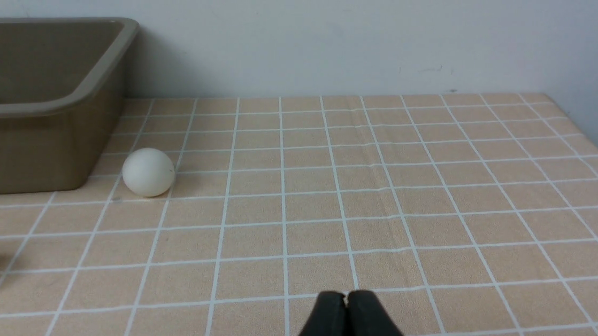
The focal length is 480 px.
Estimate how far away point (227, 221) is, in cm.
38.8
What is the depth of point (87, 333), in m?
0.302
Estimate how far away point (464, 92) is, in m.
0.574
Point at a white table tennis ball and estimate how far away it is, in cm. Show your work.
Location: (147, 166)
Edges: (125, 184), (171, 160)
Size in the image = √((171 − 125)² + (184 − 160)²) = 52 px
Physical size ≈ 4.1 cm
Distance = focal length × physical size / size in the image = 480 × 4.1 / 52 = 37.8 cm
